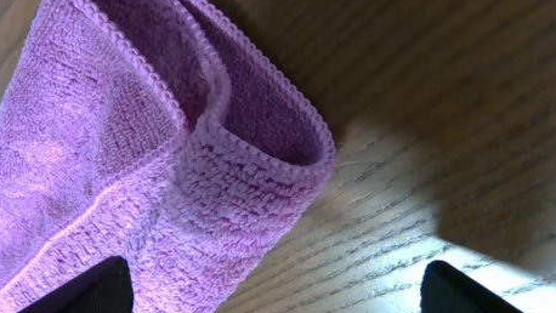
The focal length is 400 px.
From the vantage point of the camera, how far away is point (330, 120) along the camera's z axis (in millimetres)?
115

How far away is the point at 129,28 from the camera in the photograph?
0.364ft

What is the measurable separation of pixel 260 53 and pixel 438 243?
73 mm

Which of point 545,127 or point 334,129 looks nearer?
point 545,127

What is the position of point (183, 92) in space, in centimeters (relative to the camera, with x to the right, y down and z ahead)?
(-2.7, -1.8, 11.2)

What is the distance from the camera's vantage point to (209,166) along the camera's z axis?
9.7cm

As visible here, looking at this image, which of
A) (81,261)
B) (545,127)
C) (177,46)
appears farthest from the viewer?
(81,261)

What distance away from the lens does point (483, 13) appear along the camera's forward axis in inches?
3.61

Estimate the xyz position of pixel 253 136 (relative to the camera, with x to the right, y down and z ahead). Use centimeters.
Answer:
(-0.7, -0.6, 11.4)

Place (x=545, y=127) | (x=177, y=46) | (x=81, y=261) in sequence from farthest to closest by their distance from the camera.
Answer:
(x=81, y=261), (x=177, y=46), (x=545, y=127)

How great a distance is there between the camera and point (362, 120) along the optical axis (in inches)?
4.36

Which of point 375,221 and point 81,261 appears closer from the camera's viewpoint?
point 375,221

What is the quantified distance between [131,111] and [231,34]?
3.8cm

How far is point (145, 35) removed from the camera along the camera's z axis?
0.11m

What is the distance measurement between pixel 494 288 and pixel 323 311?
5.3 centimetres

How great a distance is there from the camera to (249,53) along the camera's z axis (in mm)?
112

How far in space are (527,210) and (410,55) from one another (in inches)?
1.91

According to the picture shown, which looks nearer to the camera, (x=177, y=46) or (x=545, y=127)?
(x=545, y=127)

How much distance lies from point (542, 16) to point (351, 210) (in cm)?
6.8

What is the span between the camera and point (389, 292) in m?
0.12

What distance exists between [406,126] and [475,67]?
22mm

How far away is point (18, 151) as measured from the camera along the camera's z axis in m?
0.14

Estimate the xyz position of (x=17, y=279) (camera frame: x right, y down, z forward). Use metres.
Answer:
(-0.112, 0.053, 0.168)
